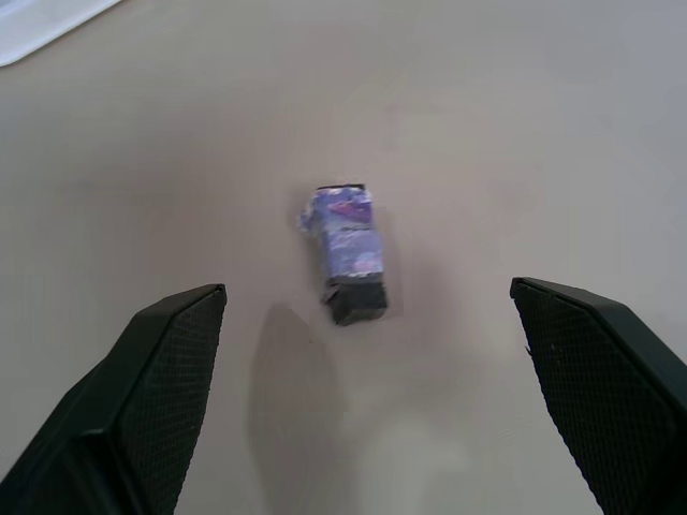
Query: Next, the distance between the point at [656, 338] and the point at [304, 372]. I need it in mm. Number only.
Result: 88
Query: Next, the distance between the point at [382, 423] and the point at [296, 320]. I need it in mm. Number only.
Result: 38
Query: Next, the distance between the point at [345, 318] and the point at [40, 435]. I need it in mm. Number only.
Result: 81
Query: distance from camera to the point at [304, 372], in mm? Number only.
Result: 127
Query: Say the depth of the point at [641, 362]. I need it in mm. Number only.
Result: 62
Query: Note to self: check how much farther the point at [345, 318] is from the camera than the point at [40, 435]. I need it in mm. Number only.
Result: 69
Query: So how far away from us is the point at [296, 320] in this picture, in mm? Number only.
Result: 127
